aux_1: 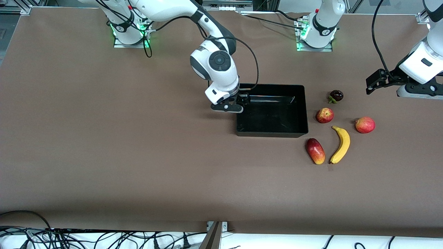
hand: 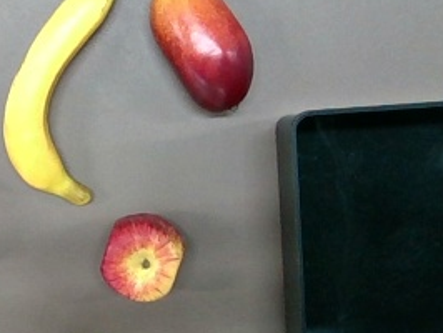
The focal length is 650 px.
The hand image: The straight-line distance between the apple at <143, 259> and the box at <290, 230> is 11.4 cm.
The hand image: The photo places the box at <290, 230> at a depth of 50.9 cm.
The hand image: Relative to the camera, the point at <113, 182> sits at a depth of 55.4 cm.
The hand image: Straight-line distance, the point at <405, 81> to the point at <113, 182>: 26.2 cm.
